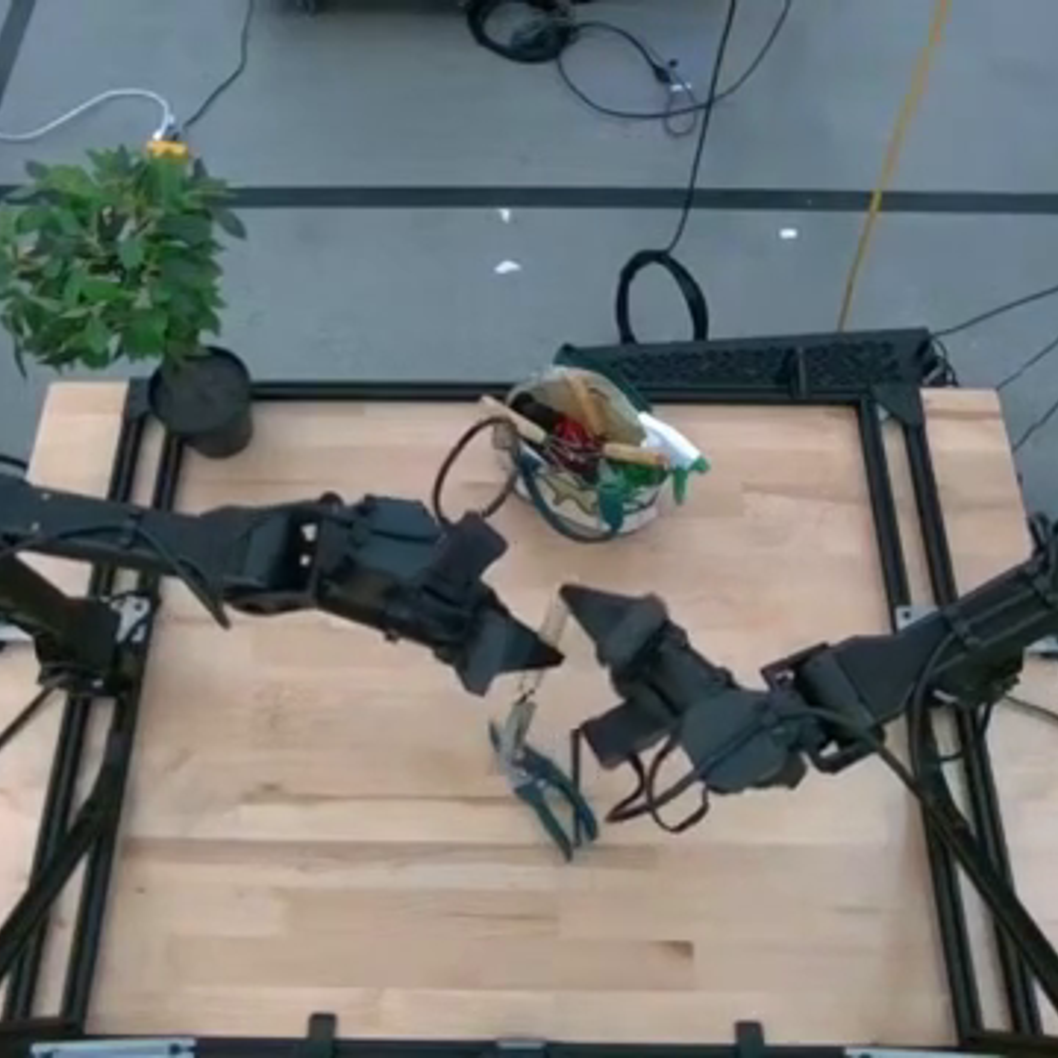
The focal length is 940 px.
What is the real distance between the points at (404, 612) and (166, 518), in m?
0.19
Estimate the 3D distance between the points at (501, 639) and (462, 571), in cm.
7.6
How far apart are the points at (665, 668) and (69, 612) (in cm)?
55.9
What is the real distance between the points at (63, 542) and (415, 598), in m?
0.25
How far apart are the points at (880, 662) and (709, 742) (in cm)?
14.6
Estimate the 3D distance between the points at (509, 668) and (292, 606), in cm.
17.9
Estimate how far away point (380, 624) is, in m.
0.71
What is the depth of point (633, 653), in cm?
63.0
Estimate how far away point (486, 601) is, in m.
0.78
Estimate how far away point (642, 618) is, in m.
0.64
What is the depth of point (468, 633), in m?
0.68
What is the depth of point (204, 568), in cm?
66.5
